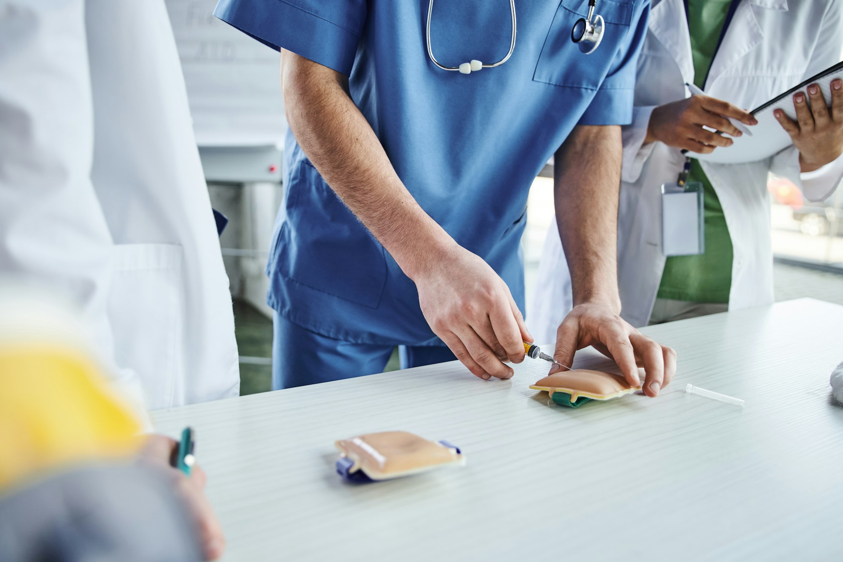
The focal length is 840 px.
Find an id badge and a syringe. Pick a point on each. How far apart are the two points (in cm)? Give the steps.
Id badge: pixel (683, 219), depth: about 118.5 cm
Syringe: pixel (538, 354), depth: about 82.7 cm
Difference across the image: about 29.9 cm
Depth difference = 118.5 - 82.7 = 35.8 cm
Distance = sqrt(difference across the image^2 + depth difference^2) = sqrt(29.9^2 + 35.8^2) = 46.6 cm
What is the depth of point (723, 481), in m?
0.632
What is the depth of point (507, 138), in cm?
98.4
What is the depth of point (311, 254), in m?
1.001
